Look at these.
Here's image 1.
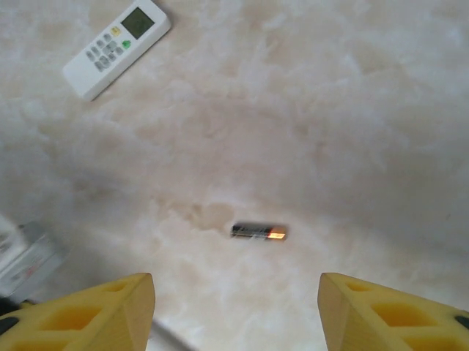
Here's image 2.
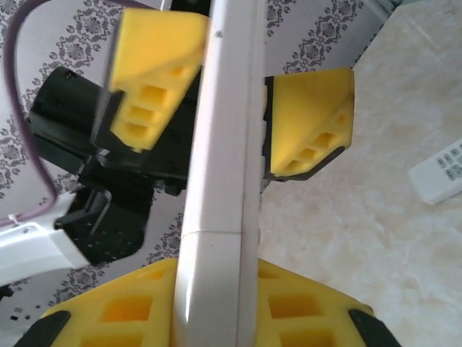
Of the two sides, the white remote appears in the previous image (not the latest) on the left.
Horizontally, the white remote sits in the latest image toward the right.
